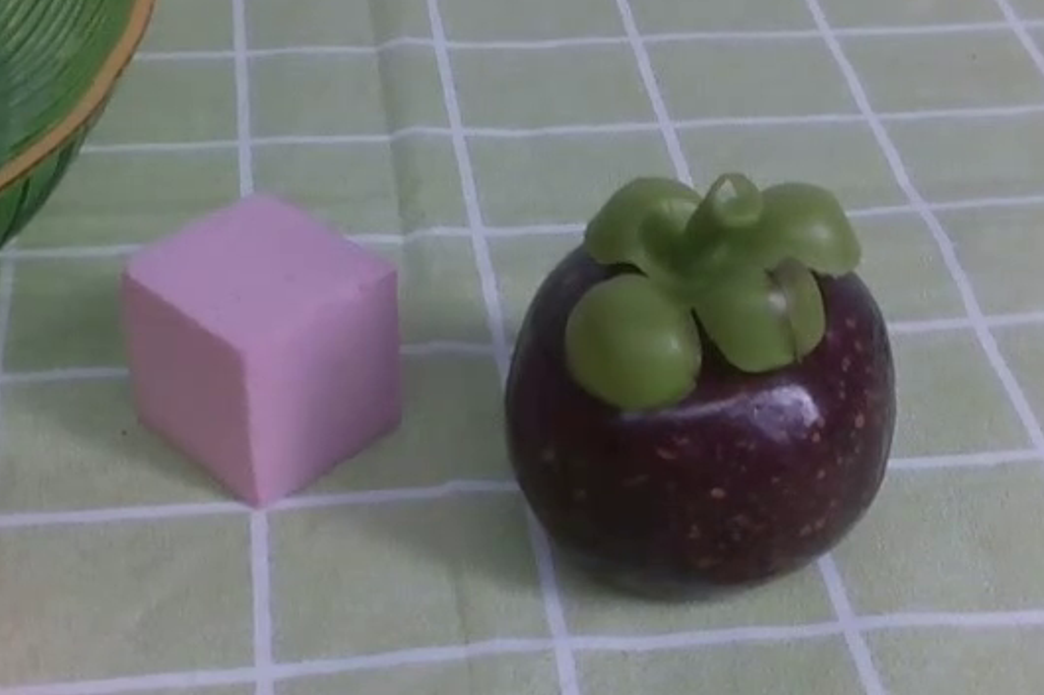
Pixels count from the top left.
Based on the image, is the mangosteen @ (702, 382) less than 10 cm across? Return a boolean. true
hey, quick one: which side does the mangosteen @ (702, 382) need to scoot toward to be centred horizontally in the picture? left
